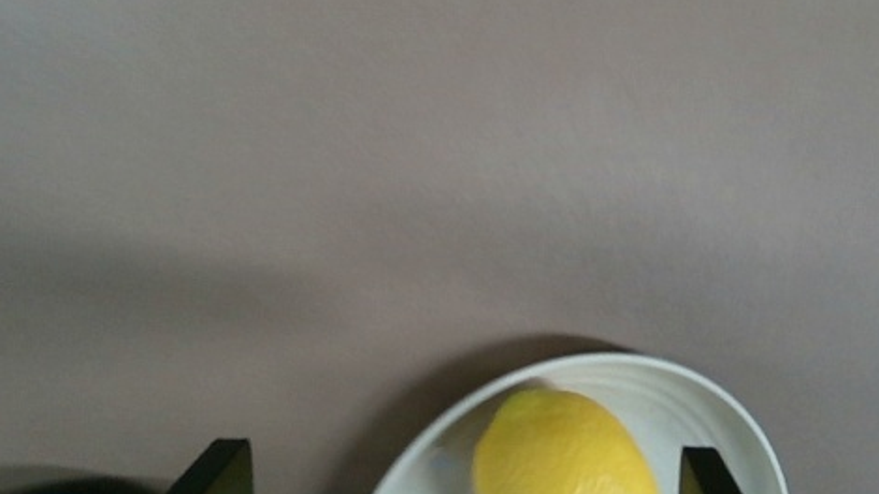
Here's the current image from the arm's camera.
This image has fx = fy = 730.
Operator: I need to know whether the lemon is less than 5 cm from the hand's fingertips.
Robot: nope
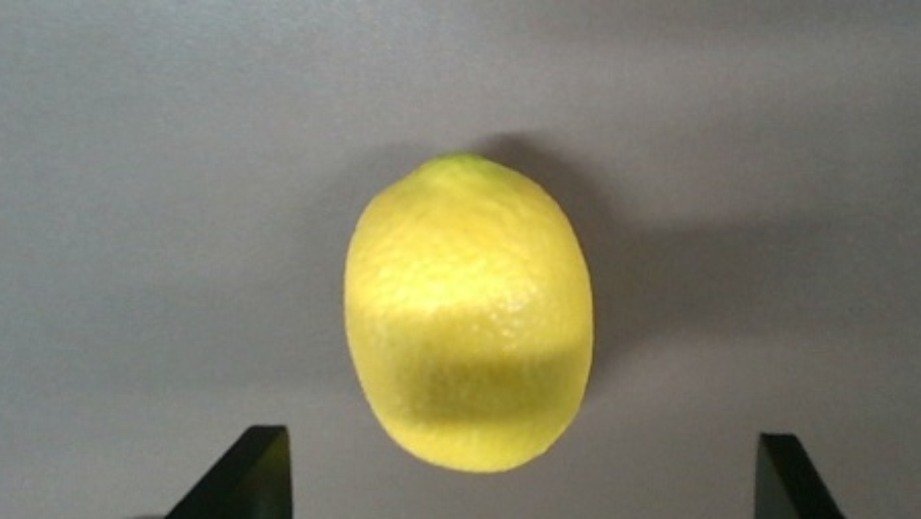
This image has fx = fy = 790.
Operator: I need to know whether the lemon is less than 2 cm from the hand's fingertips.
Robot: nope
